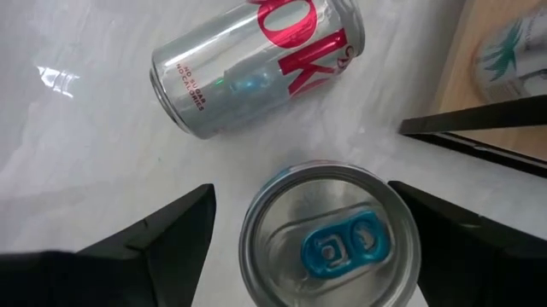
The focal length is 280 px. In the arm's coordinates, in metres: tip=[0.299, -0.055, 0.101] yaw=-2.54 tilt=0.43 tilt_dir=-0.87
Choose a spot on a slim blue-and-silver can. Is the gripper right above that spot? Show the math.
Slim blue-and-silver can: pixel (332, 234)
Where the gripper would land: (299, 200)
Error right in the picture ≈ 0.007 m
Error up in the picture ≈ -0.006 m
Picture right, in the arm's axes = (cos(yaw), sin(yaw)) = (cos(-2.54), sin(-2.54)) = (-0.824, -0.566)
Picture up, in the arm's axes = (-sin(yaw), cos(yaw)) = (0.566, -0.824)
Move = error right × picture right + error up × picture up = 0.007 × (-0.824, -0.566) + (-0.006) × (0.566, -0.824) = (-0.009, 0.001) m
Target = tip + move = (0.299, -0.055) + (-0.009, 0.001) = (0.290, -0.054) m
Distance to move = √((-0.009)² + 0.001²) = 0.009 m
Lined up (within 0.02 m)? 0.009 < 0.02, so yes
